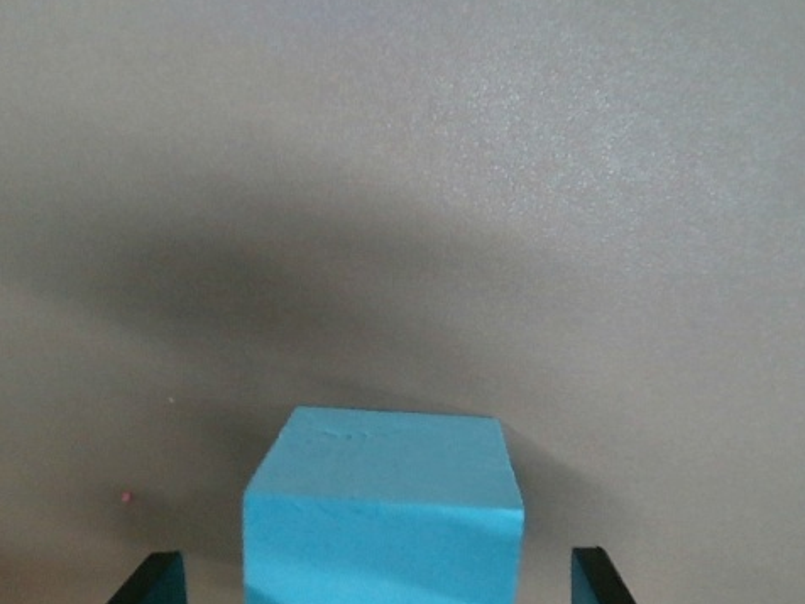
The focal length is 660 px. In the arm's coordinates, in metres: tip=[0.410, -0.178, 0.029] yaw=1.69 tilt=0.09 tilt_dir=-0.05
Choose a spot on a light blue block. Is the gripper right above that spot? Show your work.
Light blue block: at (381, 579)
Going straight down, the gripper lands at: (380, 557)
Error right in the image ≈ 0.002 m
Error up in the image ≈ 0.008 m, after correcting for the viewing angle (in raw pixels, the point is below the landing spot)
Image right, in the arm's axes = (cos(yaw), sin(yaw)) = (cos(1.69), sin(1.69)) = (-0.119, 0.993)
Image up, in the arm's axes = (-sin(yaw), cos(yaw)) = (-0.993, -0.119)
Move = error right × image right + error up × image up = 0.002 × (-0.119, 0.993) + 0.008 × (-0.993, -0.119) = (-0.008, 0.001) m
New position = tip + move = (0.410, -0.178) + (-0.008, 0.001) = (0.402, -0.177) m
Distance to move = √((-0.008)² + 0.001²) = 0.008 m
Lined up (within 0.02 m)? 0.008 < 0.02, so yes
